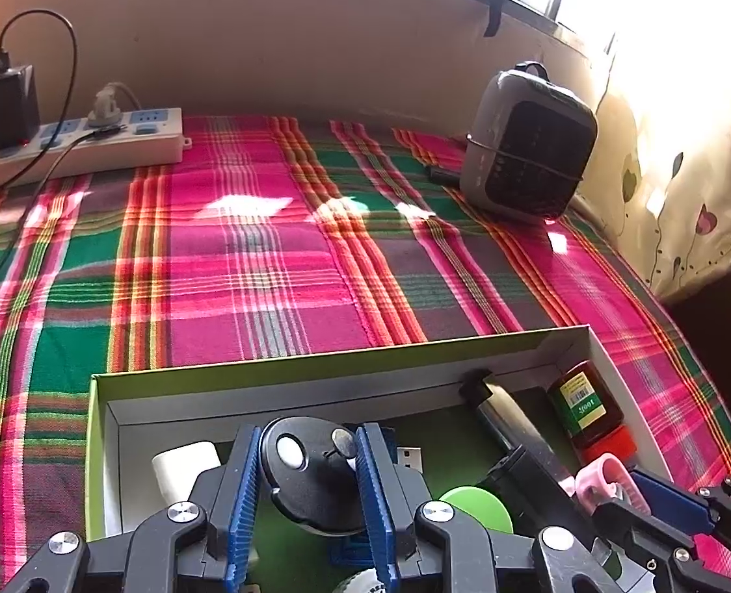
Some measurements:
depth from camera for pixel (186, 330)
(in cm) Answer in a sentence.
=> I'd estimate 17.3 centimetres.
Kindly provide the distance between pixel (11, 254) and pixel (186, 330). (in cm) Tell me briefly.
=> 13.9 centimetres or so.
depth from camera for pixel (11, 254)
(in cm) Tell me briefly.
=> Roughly 17.3 centimetres from the viewpoint.
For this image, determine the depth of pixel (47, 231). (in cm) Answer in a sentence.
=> It's about 19.4 centimetres away.
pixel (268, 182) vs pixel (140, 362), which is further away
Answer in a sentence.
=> Pixel (268, 182) is farther.
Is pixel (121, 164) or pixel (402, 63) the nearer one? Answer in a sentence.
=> I'd say pixel (121, 164).
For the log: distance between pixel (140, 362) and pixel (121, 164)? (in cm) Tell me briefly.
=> About 19.3 centimetres.
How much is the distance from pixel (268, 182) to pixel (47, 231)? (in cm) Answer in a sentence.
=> They're about 16.4 centimetres apart.
